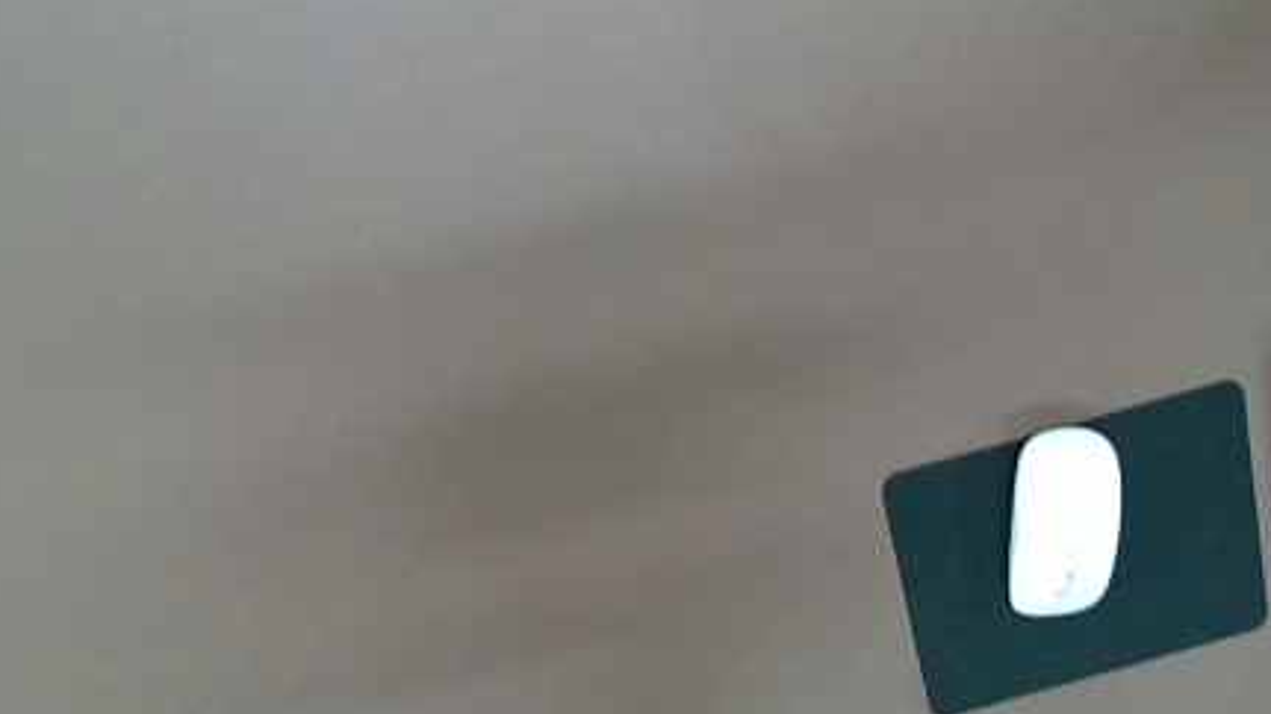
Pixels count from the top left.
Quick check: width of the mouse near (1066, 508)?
Approx. 5.8cm
